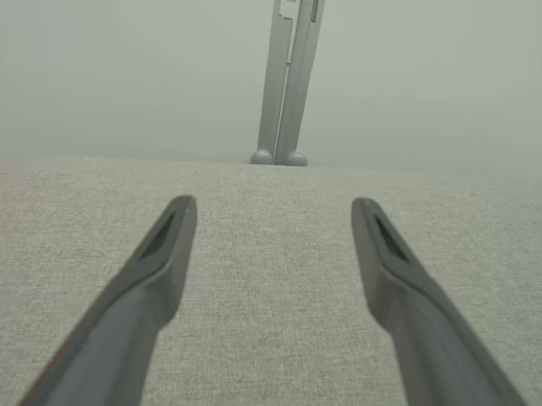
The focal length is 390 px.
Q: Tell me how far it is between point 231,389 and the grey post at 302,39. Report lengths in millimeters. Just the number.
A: 552
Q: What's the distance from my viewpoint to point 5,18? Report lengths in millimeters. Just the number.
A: 536
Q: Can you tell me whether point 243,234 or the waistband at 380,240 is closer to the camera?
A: No waistband visible
